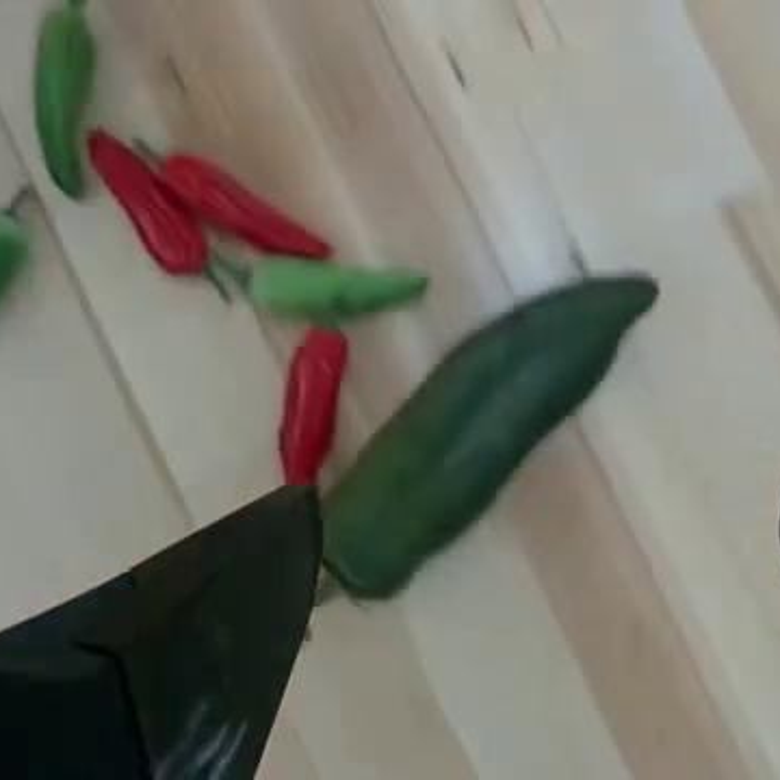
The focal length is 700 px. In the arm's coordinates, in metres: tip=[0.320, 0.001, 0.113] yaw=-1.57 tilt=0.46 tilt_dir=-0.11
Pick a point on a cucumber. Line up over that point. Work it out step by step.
Cucumber: at (479, 430)
Spot straight below the gripper: (510, 491)
Offset right in the picture: about -0.009 m
Offset up in the picture: about 0.017 m
Picture right, in the arm's axes = (cos(yaw), sin(yaw)) = (cos(-1.57), sin(-1.57)) = (0.001, -1.000)
Picture up, in the arm's axes = (-sin(yaw), cos(yaw)) = (1.000, 0.001)
Move = offset right * picture right + offset up * picture up = -0.009 * (0.001, -1.000) + 0.017 * (1.000, 0.001) = (0.017, 0.009) m
Goal = tip + move = (0.320, 0.001) + (0.017, 0.009) = (0.337, 0.010) m
Length of the move = sqrt(0.017^2 + 0.009^2) = 0.019 m
Lined up before moving (within 0.02 m)? 0.019 < 0.02, so yes
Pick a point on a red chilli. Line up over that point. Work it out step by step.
Red chilli: at (308, 401)
Spot straight below the gripper: (510, 491)
Offset right in the picture: about -0.061 m
Offset up in the picture: about 0.026 m
Picture right, in the arm's axes = (cos(yaw), sin(yaw)) = (cos(-1.57), sin(-1.57)) = (0.001, -1.000)
Picture up, in the arm's axes = (-sin(yaw), cos(yaw)) = (1.000, 0.001)
Move = offset right * picture right + offset up * picture up = -0.061 * (0.001, -1.000) + 0.026 * (1.000, 0.001) = (0.026, 0.061) m
Goal = tip + move = (0.320, 0.001) + (0.026, 0.061) = (0.346, 0.062) m
Length of the move = sqrt(0.026^2 + 0.061^2) = 0.066 m
Lined up before moving (within 0.02 m)? 0.066 >= 0.02, so no
